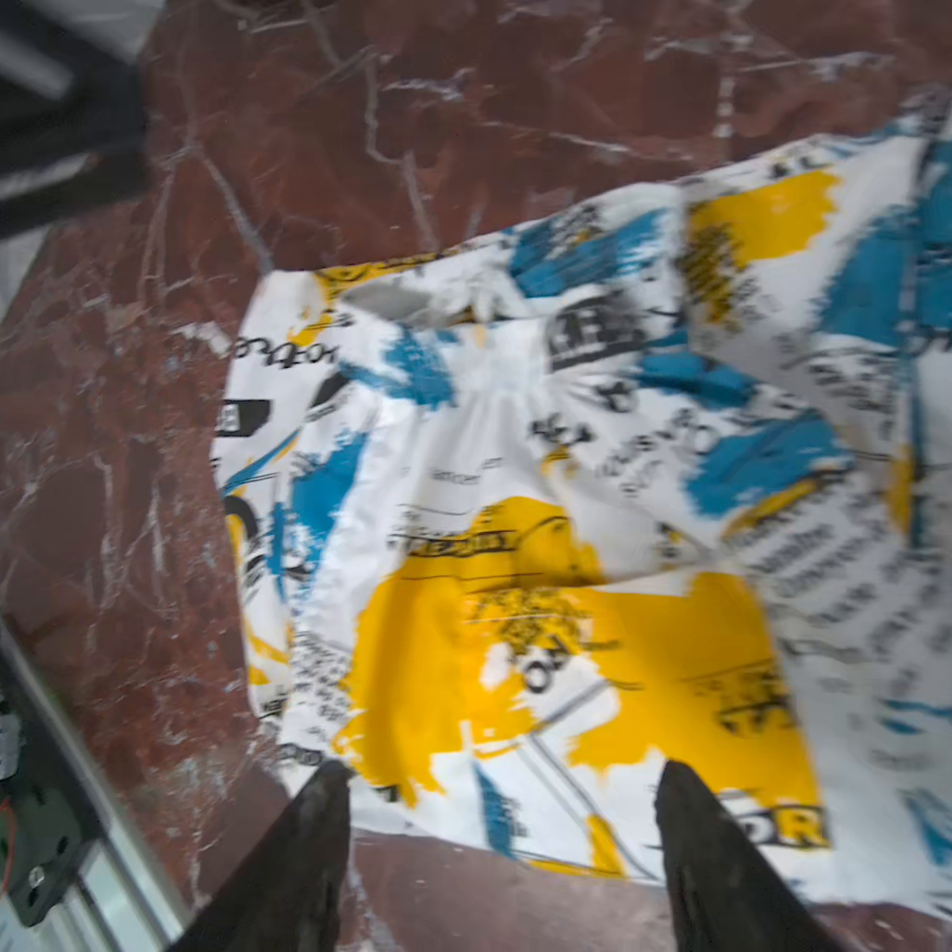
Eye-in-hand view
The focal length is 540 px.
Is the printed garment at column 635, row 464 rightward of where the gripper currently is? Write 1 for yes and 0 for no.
1

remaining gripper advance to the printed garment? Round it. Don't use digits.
Nine centimetres

